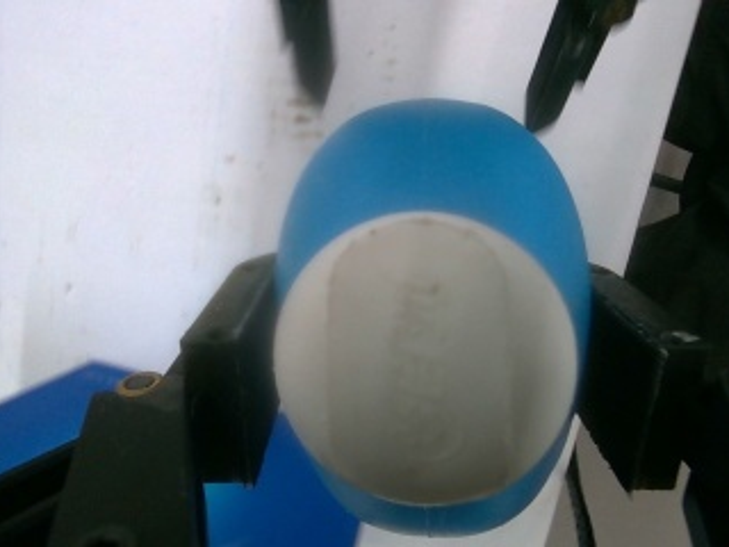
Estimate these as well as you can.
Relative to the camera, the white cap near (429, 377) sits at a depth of 6.3 cm.
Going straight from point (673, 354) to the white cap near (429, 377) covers 3.4 cm.
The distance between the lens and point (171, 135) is 36.4 cm.
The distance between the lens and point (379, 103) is 34.0 cm.
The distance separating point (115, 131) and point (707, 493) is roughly 40.6 cm.
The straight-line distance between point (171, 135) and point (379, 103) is 15.4 cm.
